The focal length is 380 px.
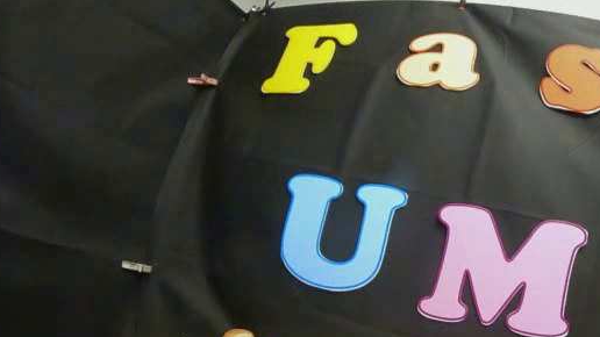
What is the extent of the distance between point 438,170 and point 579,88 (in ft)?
1.49

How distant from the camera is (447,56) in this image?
98.3 cm

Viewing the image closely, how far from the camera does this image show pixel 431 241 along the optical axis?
789 mm

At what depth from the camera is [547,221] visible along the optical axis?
0.68m

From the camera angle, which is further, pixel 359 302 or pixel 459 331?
pixel 359 302

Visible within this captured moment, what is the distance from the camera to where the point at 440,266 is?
758mm

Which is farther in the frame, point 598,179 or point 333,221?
point 333,221

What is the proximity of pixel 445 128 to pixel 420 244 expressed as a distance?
1.109 ft

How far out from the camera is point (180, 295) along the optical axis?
109.6cm

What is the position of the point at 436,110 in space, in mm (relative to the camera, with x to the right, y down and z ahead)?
(337, -176, 922)

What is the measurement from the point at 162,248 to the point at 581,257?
1.18m

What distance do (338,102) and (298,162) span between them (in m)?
0.22

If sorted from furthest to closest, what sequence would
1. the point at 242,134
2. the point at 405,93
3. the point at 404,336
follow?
the point at 242,134 → the point at 405,93 → the point at 404,336

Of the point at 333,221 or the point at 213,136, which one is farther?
the point at 213,136

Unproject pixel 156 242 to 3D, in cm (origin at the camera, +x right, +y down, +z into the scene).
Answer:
(-48.8, 24.5, 117.9)

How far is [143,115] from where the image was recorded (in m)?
1.20

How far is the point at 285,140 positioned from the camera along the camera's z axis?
1.12 m

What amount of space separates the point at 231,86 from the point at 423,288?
1.02 m

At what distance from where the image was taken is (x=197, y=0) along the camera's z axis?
4.353 feet

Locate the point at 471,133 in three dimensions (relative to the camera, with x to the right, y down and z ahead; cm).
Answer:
(40.4, -10.8, 85.2)

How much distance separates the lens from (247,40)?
1449 millimetres

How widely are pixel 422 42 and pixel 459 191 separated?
1.807 ft

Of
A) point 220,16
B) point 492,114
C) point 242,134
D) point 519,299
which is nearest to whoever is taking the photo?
point 519,299
